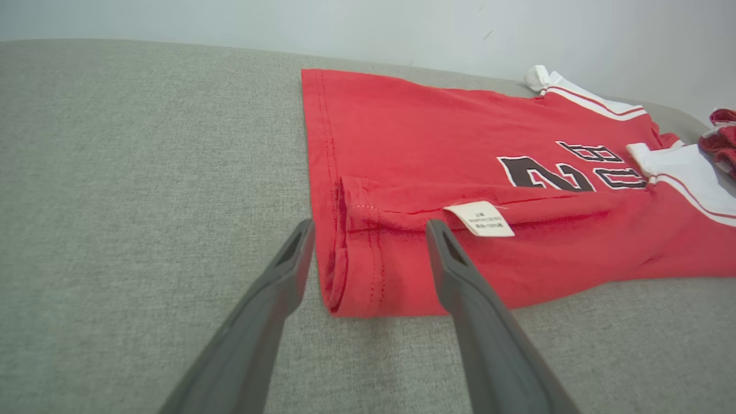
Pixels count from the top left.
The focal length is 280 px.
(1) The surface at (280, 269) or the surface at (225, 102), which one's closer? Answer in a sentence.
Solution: The surface at (280, 269) is closest.
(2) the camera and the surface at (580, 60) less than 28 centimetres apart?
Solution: No.
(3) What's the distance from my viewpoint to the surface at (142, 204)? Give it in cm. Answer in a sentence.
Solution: I'd say 14.0 centimetres.
